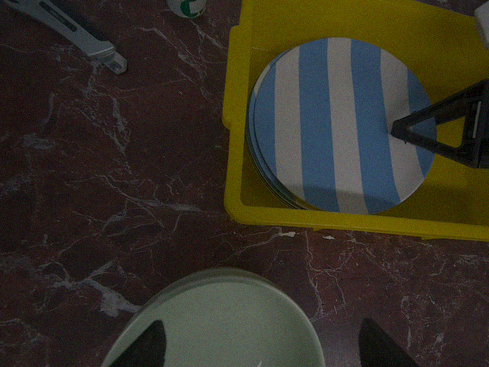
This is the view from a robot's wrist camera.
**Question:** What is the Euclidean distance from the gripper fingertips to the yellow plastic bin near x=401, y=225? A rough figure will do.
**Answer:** 0.17m

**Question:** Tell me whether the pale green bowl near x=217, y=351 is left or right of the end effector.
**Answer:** left

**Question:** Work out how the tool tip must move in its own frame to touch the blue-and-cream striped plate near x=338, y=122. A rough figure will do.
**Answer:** 0.09m right, 0.04m up, 0.21m forward

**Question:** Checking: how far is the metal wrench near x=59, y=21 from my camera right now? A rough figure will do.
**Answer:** 0.27m

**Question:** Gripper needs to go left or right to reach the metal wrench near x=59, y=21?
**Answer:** left

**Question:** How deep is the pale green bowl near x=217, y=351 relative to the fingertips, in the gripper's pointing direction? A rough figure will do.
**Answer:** 0.07m

